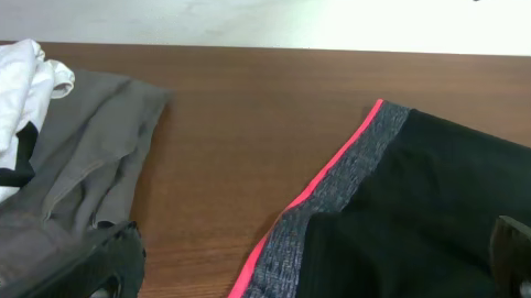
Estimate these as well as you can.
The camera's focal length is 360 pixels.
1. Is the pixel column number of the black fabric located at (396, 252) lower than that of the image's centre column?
no
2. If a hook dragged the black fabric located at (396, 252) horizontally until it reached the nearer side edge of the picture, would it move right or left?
right
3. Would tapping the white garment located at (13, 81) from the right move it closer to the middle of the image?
no
